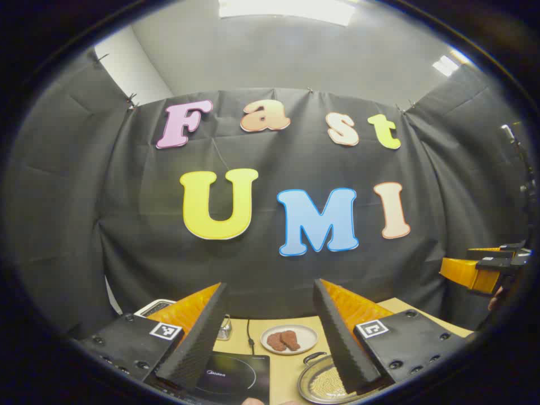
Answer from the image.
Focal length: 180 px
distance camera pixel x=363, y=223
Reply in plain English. From the viewpoint of this photo, pixel x=363, y=223 is 75.0 centimeters away.
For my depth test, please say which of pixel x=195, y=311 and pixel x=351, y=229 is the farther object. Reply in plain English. Of the two, pixel x=195, y=311 and pixel x=351, y=229, the farther is pixel x=351, y=229.
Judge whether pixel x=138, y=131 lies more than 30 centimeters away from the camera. Yes
